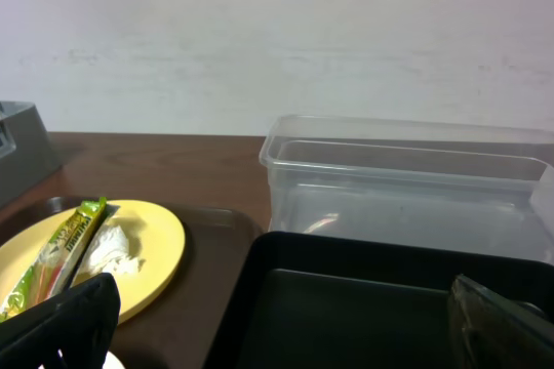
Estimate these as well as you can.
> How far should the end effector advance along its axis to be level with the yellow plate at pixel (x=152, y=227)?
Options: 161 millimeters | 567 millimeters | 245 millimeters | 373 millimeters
245 millimeters
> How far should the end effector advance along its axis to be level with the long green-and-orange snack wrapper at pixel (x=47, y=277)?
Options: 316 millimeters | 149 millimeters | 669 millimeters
149 millimeters
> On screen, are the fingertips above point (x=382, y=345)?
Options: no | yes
yes
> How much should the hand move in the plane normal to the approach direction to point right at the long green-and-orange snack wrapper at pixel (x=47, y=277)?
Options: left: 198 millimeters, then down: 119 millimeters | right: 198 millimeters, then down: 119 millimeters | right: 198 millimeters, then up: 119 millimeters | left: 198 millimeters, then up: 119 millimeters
left: 198 millimeters, then down: 119 millimeters
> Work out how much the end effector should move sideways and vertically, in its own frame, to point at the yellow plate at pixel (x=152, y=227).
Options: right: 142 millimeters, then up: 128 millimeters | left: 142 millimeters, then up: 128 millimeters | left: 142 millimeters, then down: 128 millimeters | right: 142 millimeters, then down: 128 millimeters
left: 142 millimeters, then down: 128 millimeters
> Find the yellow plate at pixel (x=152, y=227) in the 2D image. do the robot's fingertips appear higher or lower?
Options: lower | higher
lower
